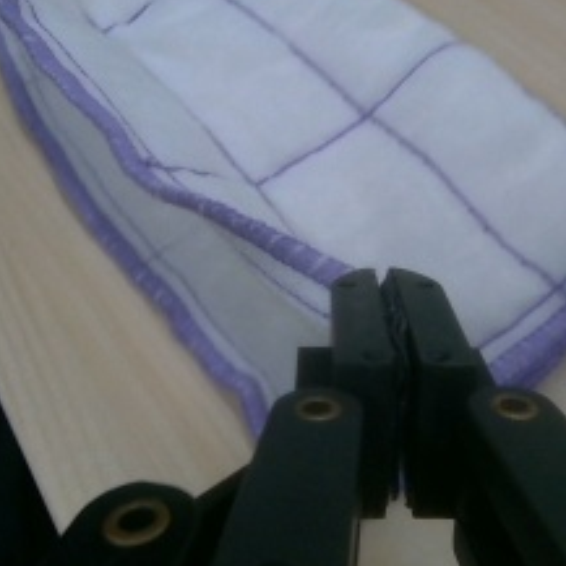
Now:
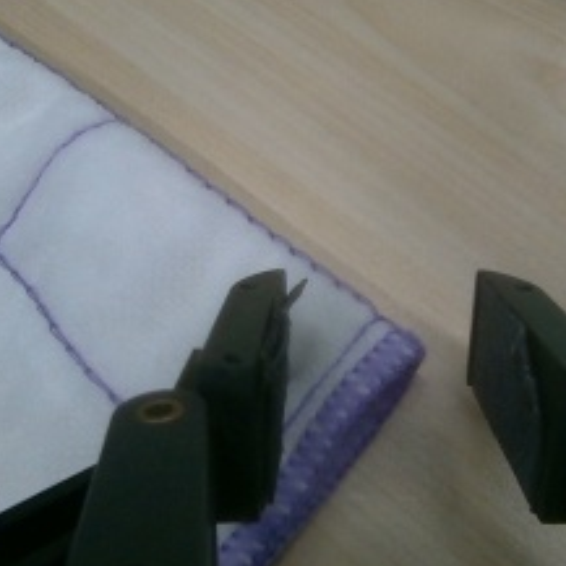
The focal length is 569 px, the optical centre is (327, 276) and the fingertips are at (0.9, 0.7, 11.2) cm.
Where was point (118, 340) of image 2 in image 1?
[477, 176]
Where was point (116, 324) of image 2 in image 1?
[475, 167]
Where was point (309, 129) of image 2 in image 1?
out of view
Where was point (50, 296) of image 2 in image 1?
[426, 143]
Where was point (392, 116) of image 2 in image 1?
out of view
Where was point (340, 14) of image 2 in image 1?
out of view
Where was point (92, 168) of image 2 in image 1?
[454, 69]
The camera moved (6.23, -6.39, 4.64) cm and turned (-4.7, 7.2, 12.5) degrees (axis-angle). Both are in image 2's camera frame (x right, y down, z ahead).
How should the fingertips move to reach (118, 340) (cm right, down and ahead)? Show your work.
Match in image 1: (477, 176)
Lens distortion: small
With the camera's turn undone = (477, 176) rotated by (4.7, -7.2, -12.5) degrees = (375, 108)
Parallax in x = 375 − 118 = 257 px
Pixels from centre = 375 − 327 = 48 px
Depth = (focal length × move right − pixels from centre × move ahead) ÷ parallax = (569 × 6.23 − 48 × 4.64) ÷ 257 = (3544.87 − 222.72) ÷ 257 = 3322.15 ÷ 257 = 12.9 cm
Right of the camera = (x − centre x) × depth ÷ focal length = (118 − 327) × 12.9 ÷ 569 = -4.7 cm
Down from the camera = (y − centre y) × depth ÷ focal length = (340 − 276) × 12.9 ÷ 569 = 1.5 cm
From the fingertips = (right, down, depth) − fingertips = (-4.7, 1.5, 12.9) − (0.9, 0.7, 11.2) = (-5.6, 0.8, 1.7) cm
Between the fingers? no
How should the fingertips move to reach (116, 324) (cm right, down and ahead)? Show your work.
Match in image 1: (475, 167)
Lens distortion: small
With the camera's turn undone = (475, 167) rotated by (4.7, -7.2, -12.5) degrees = (372, 99)
Parallax in x = 372 − 116 = 256 px
Pixels from centre = 372 − 327 = 45 px
Depth = (focal length × move right − pixels from centre × move ahead) ÷ parallax = (569 × 6.23 − 45 × 4.64) ÷ 256 = (3544.87 − 208.8) ÷ 256 = 3336.07 ÷ 256 = 13.0 cm
Right of the camera = (x − centre x) × depth ÷ focal length = (116 − 327) × 13.0 ÷ 569 = -4.8 cm
Down from the camera = (y − centre y) × depth ÷ focal length = (324 − 276) × 13.0 ÷ 569 = 1.1 cm
From the fingertips = (right, down, depth) − fingertips = (-4.8, 1.1, 13.0) − (0.9, 0.7, 11.2) = (-5.7, 0.4, 1.8) cm
Between the fingers? no
